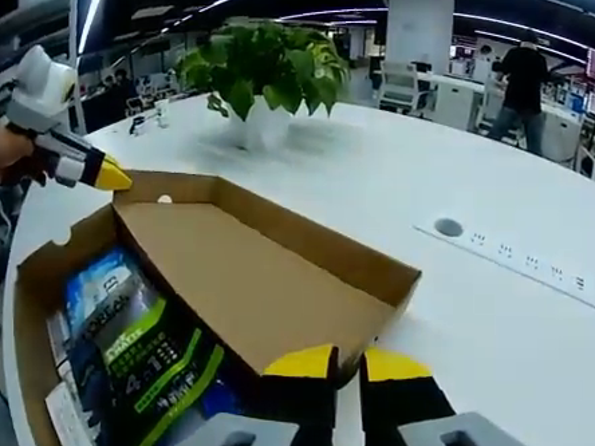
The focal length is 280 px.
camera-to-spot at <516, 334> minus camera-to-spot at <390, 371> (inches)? 4.4 inches
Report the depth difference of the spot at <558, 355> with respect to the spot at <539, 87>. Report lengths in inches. -53.3 inches
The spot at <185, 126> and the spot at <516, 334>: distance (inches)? 40.3 inches
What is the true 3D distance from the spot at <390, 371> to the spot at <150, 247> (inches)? 8.2 inches
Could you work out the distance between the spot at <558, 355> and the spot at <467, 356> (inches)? 4.2 inches
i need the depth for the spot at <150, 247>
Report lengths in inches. 8.5 inches
